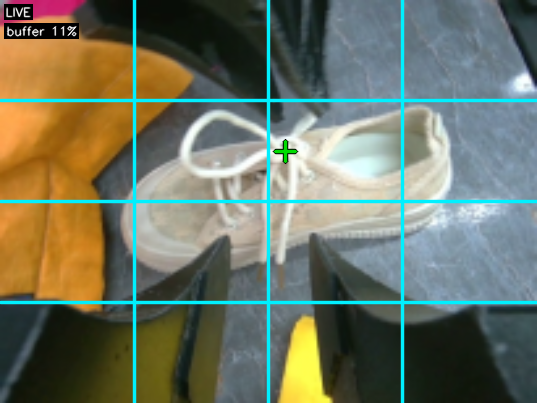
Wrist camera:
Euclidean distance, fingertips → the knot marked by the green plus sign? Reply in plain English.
72 millimetres, roughly.
